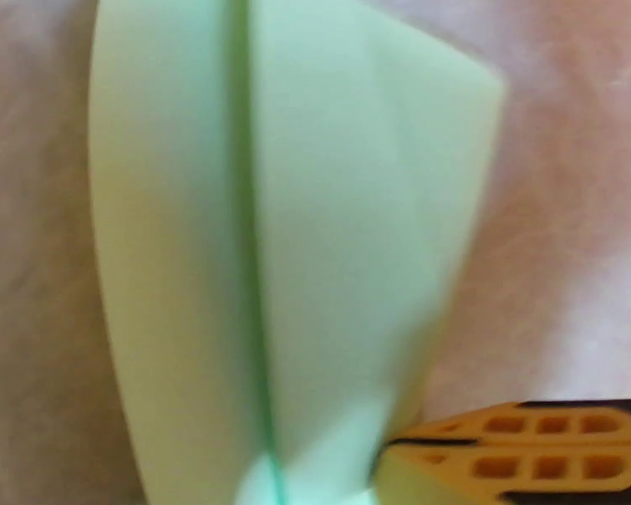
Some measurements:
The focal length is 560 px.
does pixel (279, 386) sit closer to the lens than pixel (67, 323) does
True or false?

False

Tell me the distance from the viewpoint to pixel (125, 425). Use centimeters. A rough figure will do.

8 cm or so.

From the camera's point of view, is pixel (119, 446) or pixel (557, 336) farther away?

My answer is pixel (557, 336).

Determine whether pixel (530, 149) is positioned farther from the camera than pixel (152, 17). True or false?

True

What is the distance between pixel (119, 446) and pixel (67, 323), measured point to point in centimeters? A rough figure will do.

Best guess: 2 cm.

